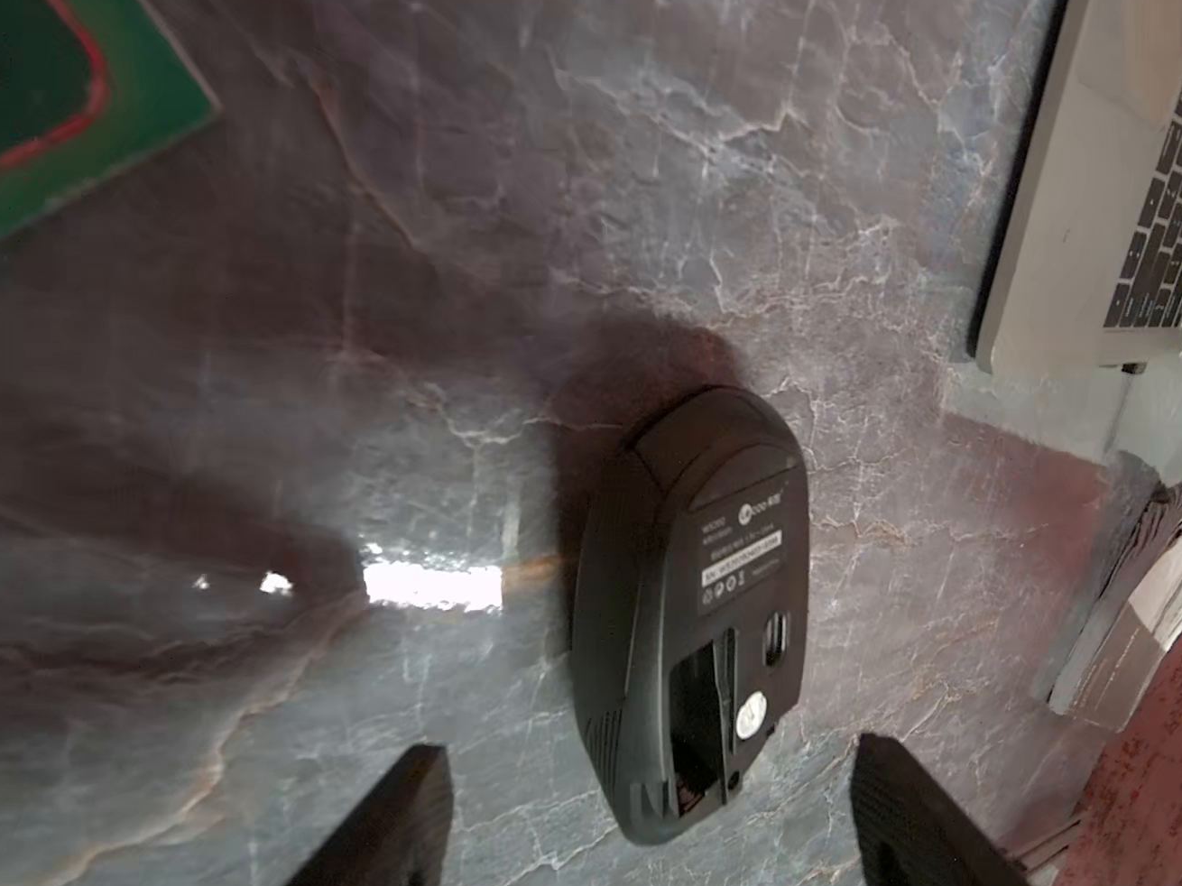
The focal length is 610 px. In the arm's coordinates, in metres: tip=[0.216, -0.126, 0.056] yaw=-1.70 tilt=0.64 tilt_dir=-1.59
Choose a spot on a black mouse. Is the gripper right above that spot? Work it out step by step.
Black mouse: at (694, 610)
Spot straight below the gripper: (524, 607)
Offset right in the picture ≈ 0.021 m
Offset up in the picture ≈ 0.009 m
Picture right, in the arm's axes = (cos(yaw), sin(yaw)) = (cos(-1.70), sin(-1.70)) = (-0.129, -0.992)
Picture up, in the arm's axes = (-sin(yaw), cos(yaw)) = (0.992, -0.129)
Move = offset right × picture right + offset up × picture up = 0.021 × (-0.129, -0.992) + 0.009 × (0.992, -0.129) = (0.006, -0.022) m
New position = tip + move = (0.216, -0.126) + (0.006, -0.022) = (0.222, -0.148) m
Length of the move = √(0.006² + (-0.022)²) = 0.023 m
Lined up (within 0.02 m)? 0.023 ≥ 0.02, so no
